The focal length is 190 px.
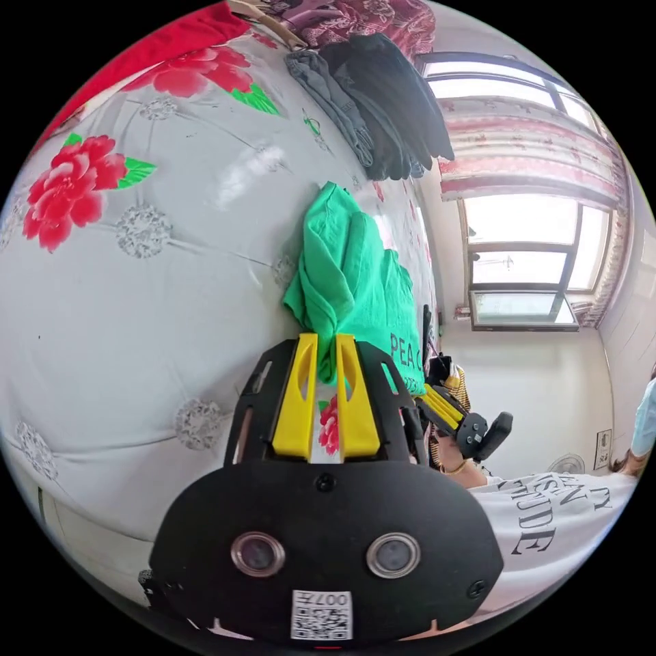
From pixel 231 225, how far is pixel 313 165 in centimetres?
16.7

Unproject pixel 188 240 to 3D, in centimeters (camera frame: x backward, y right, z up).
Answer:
(-9.2, -8.8, 5.8)

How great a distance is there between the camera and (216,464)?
3.82 inches

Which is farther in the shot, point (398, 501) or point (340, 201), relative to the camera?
point (340, 201)

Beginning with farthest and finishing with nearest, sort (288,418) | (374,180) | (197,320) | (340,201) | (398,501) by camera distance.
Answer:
(374,180)
(340,201)
(197,320)
(288,418)
(398,501)

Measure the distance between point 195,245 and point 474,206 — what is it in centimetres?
230.5

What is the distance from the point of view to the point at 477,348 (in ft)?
6.742

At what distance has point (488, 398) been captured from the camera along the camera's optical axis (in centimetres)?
168.9

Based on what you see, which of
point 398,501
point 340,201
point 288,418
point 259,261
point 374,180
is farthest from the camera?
point 374,180

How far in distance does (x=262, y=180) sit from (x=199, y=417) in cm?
19.2

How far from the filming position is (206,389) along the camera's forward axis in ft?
0.334

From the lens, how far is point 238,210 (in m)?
0.119

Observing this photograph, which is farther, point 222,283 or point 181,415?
point 222,283

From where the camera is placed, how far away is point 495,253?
5.345 ft

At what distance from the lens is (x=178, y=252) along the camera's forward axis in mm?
87

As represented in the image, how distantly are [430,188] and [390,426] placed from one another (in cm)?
190.1

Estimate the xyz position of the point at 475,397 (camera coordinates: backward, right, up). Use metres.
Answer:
(-1.799, 1.695, -0.740)

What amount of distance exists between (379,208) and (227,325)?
46.0cm

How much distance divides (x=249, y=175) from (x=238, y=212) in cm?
4.2

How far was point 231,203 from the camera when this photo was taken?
11.4cm

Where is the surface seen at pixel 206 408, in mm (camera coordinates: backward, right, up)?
(-100, -77, -46)

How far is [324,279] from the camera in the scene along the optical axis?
0.524 ft

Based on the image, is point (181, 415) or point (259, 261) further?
point (259, 261)
